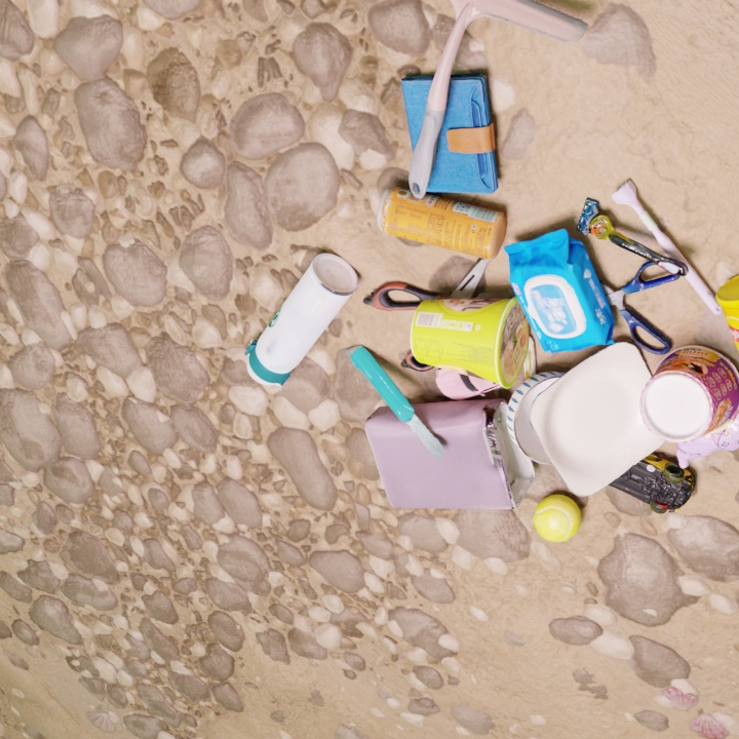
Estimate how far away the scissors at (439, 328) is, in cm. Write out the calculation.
Edges: (364, 302), (529, 323)
True size across the view ≈ 21.3 cm
Apparent size = sqrt((529 - 364)^2 + (323 - 302)^2) = 166 px
Focal length ≈ 940 px
Depth = focal length * true size / apparent size = 940 * 21.3 / 166 = 120.6 cm
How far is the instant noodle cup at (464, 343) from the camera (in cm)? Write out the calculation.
Edges: (410, 342), (532, 342)
True size across the view ≈ 15.0 cm
Apparent size = 532 - 410 = 122 px
Depth = focal length * true size / apparent size = 940 * 15.0 / 122 = 115.6 cm
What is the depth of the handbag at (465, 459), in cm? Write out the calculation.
Edges: (374, 460), (531, 461)
True size across the view ≈ 21.1 cm
Apparent size = sqrt((531 - 374)^2 + (461 - 460)^2) = 157 px
Depth = focal length * true size / apparent size = 940 * 21.1 / 157 = 126.3 cm
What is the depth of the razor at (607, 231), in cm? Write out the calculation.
Edges: (584, 202), (683, 275)
True size across the view ≈ 13.7 cm
Apparent size = sqrt((683 - 584)^2 + (275 - 202)^2) = 123 px
Depth = focal length * true size / apparent size = 940 * 13.7 / 123 = 104.7 cm
